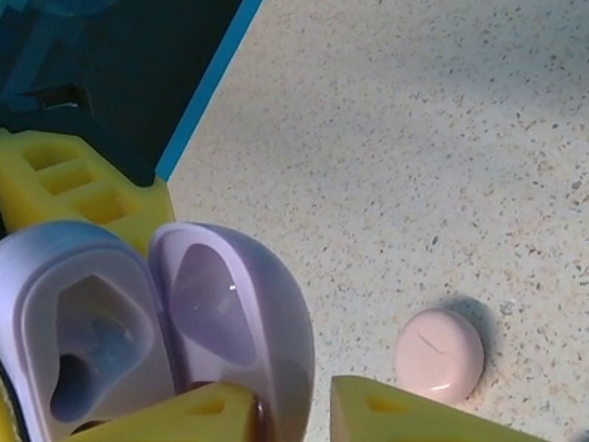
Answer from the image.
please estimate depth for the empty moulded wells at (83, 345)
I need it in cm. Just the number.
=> 8.2
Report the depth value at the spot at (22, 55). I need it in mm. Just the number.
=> 623
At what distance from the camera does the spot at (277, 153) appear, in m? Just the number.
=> 0.514
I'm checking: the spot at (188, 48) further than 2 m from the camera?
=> No
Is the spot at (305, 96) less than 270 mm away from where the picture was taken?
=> No
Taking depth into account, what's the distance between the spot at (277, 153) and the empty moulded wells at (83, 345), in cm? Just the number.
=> 44.0
